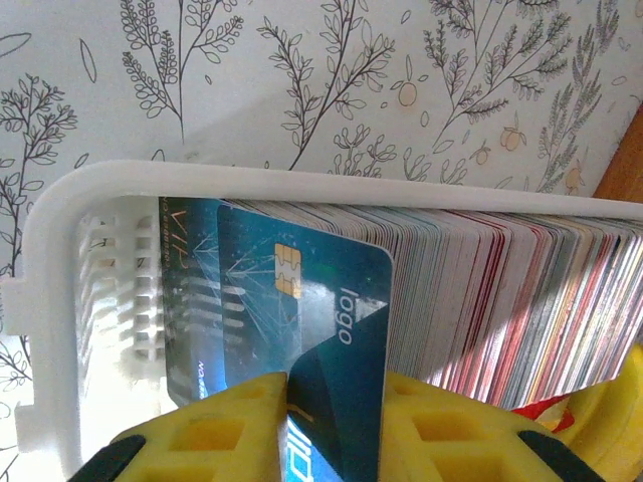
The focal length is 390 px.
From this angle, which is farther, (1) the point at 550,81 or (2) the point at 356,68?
(1) the point at 550,81

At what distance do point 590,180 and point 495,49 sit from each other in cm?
11.5

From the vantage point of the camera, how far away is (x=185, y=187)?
9.3 centimetres

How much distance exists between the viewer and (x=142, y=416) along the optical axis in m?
0.153

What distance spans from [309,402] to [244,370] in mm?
28

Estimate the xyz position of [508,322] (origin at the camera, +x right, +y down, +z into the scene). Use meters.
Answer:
(0.069, 0.031, 0.146)

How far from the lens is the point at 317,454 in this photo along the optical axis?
0.284 feet

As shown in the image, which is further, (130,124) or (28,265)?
(130,124)

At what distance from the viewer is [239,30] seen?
12.3 cm

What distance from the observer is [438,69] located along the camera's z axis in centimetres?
16.0

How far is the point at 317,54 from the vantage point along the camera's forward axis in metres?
0.137

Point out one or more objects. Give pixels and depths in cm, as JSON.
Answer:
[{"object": "white slotted tray", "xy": [60, 250], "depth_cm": 8.6}, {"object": "teal-blue card", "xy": [301, 301], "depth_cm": 8.3}]

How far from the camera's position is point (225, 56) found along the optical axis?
0.407 ft

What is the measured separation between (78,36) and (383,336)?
0.372 ft

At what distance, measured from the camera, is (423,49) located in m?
0.154

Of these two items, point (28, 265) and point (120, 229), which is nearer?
point (28, 265)

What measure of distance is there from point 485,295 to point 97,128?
0.135 metres

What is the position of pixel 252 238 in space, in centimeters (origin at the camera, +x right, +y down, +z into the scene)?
(-1.7, -0.1, 9.3)
